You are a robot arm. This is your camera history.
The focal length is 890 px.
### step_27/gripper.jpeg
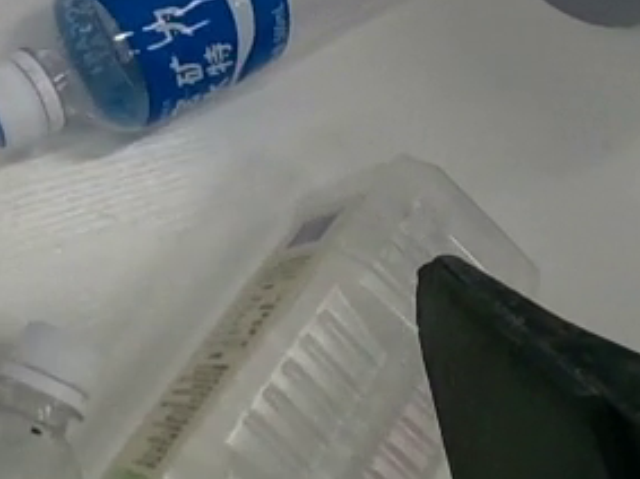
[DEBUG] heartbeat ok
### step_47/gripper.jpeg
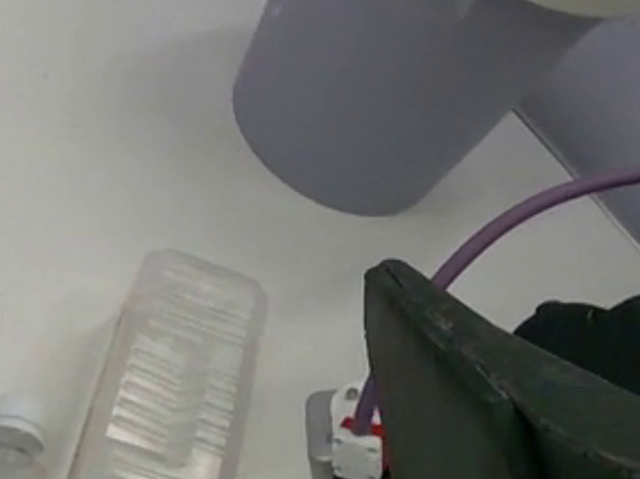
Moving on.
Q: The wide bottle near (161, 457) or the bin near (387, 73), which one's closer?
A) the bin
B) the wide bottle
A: B)
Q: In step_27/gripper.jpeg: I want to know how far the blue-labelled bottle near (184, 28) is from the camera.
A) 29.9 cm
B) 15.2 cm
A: A)
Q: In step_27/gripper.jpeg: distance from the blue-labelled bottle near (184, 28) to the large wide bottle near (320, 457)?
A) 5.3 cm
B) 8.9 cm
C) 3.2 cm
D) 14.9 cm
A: D)
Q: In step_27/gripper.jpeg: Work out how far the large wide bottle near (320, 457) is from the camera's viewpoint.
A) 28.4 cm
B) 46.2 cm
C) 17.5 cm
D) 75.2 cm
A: A)
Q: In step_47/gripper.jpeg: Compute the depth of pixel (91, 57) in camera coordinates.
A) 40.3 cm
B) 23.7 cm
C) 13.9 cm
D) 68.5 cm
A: D)
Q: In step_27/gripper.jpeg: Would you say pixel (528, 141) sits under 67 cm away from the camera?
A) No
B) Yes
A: B)
